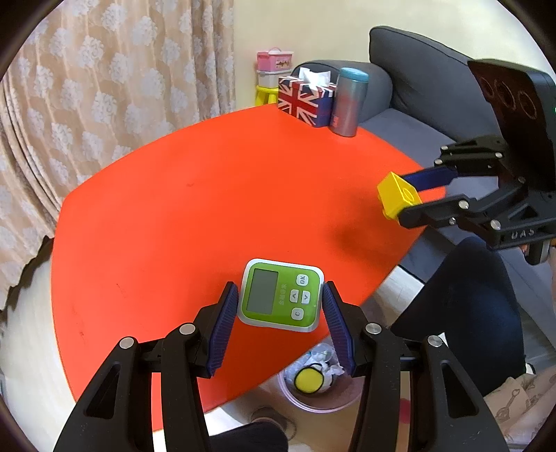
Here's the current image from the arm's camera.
### how wide the green timer is?
Roughly 1.8 inches.

### Ranking the green timer and the Union Jack tissue box by distance from the camera, which comes out farther?
The Union Jack tissue box.

